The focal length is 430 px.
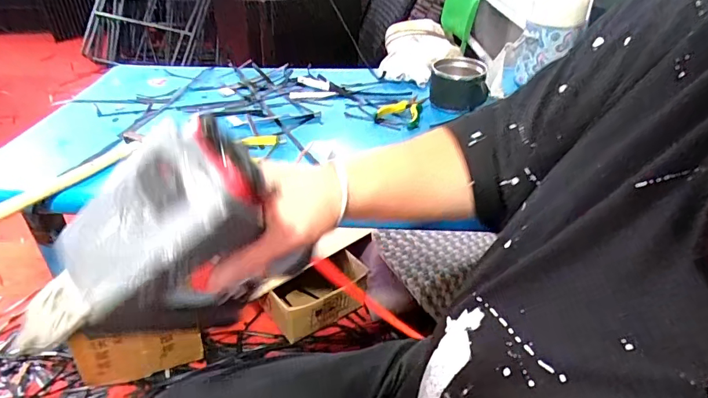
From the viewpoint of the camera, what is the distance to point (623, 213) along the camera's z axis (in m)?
0.206

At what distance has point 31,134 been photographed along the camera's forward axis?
77.5 centimetres

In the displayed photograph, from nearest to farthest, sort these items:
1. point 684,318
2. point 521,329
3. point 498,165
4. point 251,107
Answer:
point 684,318
point 521,329
point 498,165
point 251,107

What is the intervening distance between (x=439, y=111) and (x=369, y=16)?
1.936 metres

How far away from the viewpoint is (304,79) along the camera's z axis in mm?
1037

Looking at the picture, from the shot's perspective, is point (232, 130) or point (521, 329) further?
point (232, 130)

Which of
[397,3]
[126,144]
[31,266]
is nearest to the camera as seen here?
[126,144]

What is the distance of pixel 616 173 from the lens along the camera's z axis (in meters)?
0.217

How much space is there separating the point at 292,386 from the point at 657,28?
0.368m

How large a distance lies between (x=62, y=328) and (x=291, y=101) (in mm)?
788

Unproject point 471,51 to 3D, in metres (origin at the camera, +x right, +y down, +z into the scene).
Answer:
(0.486, -0.613, 1.871)

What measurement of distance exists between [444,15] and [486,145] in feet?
5.722

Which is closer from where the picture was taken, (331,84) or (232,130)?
(232,130)

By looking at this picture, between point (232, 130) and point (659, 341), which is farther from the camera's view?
point (232, 130)

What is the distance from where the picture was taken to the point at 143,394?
2.950 ft

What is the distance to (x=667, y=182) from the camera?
0.196 meters

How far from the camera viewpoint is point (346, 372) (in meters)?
0.401

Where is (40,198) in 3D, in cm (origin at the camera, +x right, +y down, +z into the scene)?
(-46.1, -0.1, 60.5)

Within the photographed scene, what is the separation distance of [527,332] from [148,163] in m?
0.198

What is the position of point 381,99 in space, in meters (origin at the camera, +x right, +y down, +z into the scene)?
(0.058, -0.219, 0.969)

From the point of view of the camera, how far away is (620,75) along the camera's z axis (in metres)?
0.251

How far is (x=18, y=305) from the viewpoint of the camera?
1092 mm

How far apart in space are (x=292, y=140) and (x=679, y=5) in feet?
2.092
